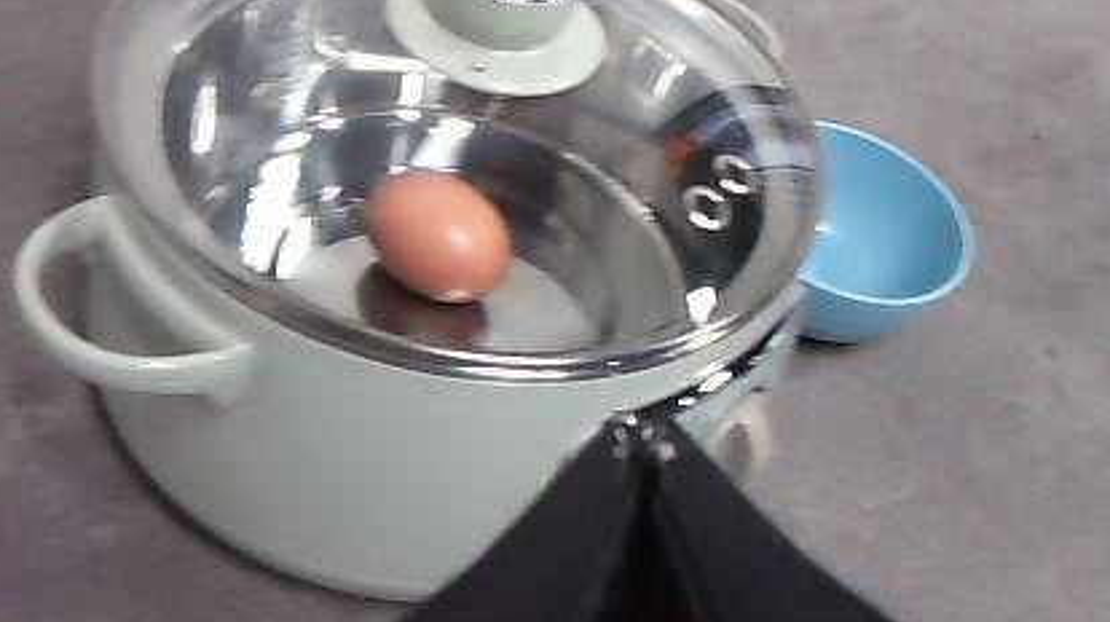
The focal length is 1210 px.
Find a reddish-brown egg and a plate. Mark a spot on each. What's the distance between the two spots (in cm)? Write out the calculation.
Reddish-brown egg: pixel (435, 237), depth ≈ 42.8 cm
Plate: pixel (880, 237), depth ≈ 58.1 cm
Difference in the image plane ≈ 18.7 cm
Depth difference = 58.1 - 42.8 = 15.3 cm
Straight-line distance = √(difference in the image plane² + depth difference²) = √(18.7² + 15.3²) = 24.2 cm
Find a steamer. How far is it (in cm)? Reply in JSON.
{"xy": [352, 416], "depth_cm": 33.0}
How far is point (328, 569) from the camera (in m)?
0.378
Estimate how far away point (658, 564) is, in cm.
10.7
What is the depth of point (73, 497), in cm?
41.3
